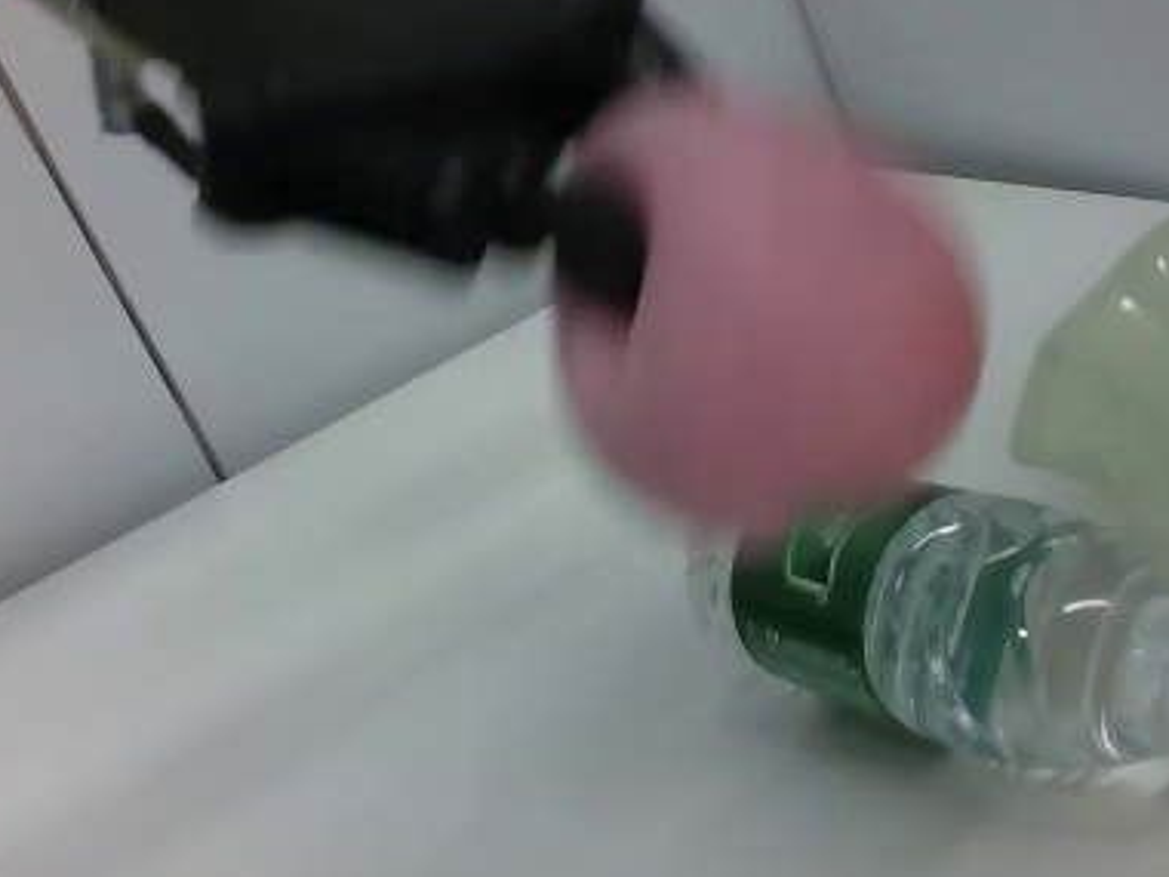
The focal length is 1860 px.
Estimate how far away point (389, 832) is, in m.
0.517
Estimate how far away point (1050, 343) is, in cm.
50.8
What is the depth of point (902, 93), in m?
0.879
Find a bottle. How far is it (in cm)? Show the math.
Position in the image: (998, 626)
Opposite edges: (978, 751), (1060, 512)
Apparent span = sqrt((1060 - 978)^2 + (751 - 512)^2) = 253 px
True span: about 5.6 cm
Distance = focal length * true span / apparent span = 1860 * 5.6 / 253 = 41.2 cm
